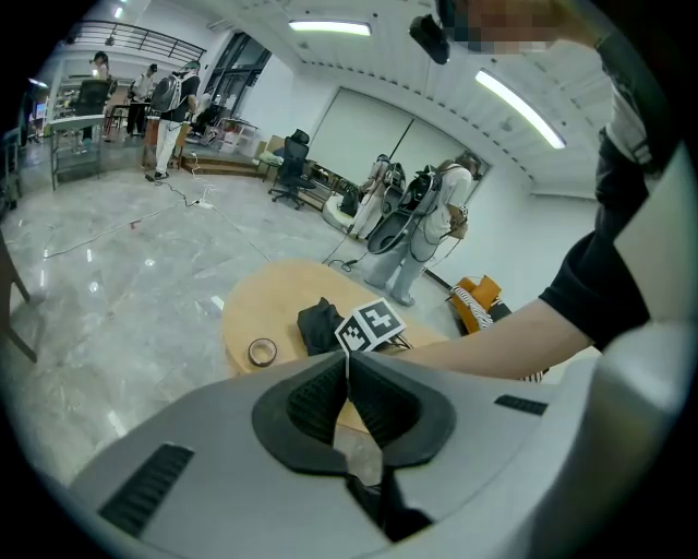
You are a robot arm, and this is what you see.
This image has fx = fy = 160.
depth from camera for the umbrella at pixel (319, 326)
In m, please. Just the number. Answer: 0.37
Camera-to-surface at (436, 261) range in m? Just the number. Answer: 3.12
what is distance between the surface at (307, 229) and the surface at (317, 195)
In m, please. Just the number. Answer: 1.37
